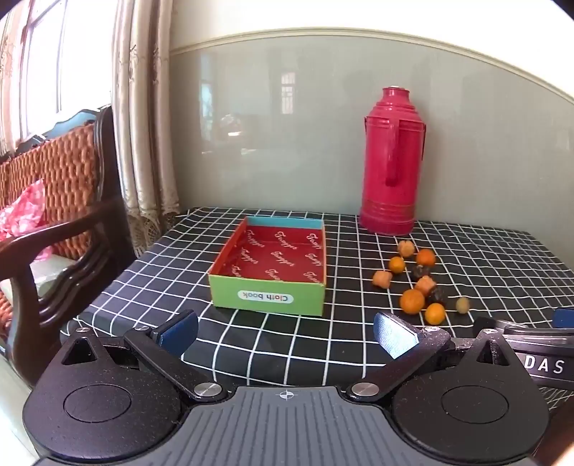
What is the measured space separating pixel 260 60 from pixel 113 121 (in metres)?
0.513

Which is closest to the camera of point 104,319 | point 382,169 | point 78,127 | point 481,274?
point 104,319

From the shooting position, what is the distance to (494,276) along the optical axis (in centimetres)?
44.1

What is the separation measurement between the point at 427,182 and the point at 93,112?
1150 millimetres

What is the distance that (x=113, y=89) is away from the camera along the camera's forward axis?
58.5 centimetres

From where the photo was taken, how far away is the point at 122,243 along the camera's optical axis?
797 mm

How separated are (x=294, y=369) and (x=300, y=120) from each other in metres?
0.637

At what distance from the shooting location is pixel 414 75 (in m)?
0.565

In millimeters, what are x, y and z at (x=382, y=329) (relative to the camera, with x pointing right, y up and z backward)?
(49, -42, -127)

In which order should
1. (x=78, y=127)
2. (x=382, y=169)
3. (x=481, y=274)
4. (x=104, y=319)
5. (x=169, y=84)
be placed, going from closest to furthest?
(x=104, y=319), (x=481, y=274), (x=382, y=169), (x=169, y=84), (x=78, y=127)

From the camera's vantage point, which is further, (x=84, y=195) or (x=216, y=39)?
(x=84, y=195)

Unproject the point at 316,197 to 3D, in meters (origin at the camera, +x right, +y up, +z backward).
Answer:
(0.088, 0.147, -0.773)

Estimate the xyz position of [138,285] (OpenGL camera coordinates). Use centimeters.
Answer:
(-26.9, -6.8, -43.2)

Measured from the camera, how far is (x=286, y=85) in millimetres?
651

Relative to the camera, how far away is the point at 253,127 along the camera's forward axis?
28.29 inches

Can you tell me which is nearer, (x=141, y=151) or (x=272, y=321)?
(x=272, y=321)

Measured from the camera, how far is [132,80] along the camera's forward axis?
546 mm

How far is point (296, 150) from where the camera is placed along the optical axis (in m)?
0.727

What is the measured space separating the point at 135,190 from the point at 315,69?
2.039 feet

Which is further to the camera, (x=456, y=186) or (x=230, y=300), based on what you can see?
(x=456, y=186)

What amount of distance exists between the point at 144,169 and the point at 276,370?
0.658 m

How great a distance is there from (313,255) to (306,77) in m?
0.495

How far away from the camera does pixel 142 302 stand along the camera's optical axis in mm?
388
